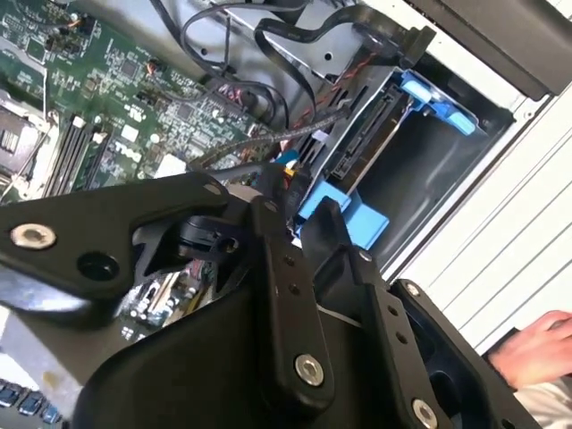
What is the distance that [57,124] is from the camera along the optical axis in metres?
0.330

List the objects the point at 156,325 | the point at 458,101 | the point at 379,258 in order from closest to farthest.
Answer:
the point at 458,101 < the point at 379,258 < the point at 156,325

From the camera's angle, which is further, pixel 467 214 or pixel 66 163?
pixel 467 214

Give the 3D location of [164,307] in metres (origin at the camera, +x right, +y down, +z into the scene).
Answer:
(-0.137, 0.108, 0.403)

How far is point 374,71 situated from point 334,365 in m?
0.183

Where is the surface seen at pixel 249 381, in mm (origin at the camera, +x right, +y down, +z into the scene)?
(-7, 33, 70)

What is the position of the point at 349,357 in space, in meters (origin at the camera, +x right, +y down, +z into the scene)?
(0.016, 0.035, 0.086)

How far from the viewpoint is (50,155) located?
338mm

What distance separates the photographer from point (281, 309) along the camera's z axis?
0.079 m

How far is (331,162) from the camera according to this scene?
0.218m

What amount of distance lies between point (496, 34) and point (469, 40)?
0.040 ft

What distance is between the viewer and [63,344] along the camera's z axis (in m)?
0.064

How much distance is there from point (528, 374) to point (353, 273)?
64.8cm

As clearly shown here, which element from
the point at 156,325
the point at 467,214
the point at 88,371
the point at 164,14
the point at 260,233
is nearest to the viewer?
the point at 88,371

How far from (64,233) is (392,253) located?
0.639ft

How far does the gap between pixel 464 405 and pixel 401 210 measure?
0.170 metres

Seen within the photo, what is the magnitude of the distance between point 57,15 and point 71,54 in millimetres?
30

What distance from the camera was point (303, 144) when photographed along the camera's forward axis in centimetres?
27.2

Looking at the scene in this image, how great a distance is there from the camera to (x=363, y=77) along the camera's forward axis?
232 mm

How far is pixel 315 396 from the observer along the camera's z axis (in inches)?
2.51

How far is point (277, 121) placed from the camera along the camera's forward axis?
13.15 inches

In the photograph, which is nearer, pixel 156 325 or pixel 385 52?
pixel 385 52

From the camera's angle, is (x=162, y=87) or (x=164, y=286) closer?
(x=162, y=87)
